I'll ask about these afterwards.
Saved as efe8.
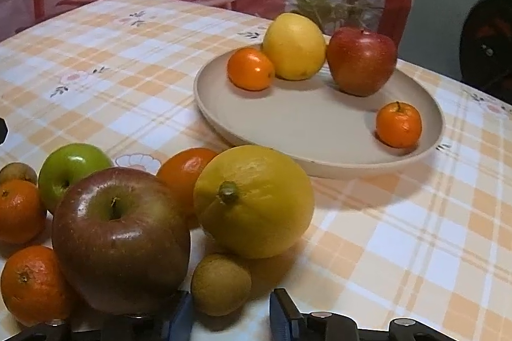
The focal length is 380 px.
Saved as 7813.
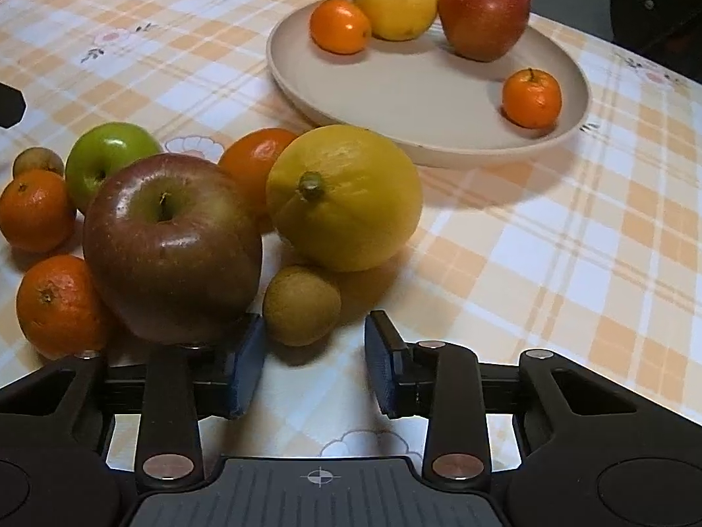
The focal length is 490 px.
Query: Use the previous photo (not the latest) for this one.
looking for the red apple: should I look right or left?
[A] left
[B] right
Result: B
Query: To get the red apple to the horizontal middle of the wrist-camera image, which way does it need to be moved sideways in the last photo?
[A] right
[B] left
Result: B
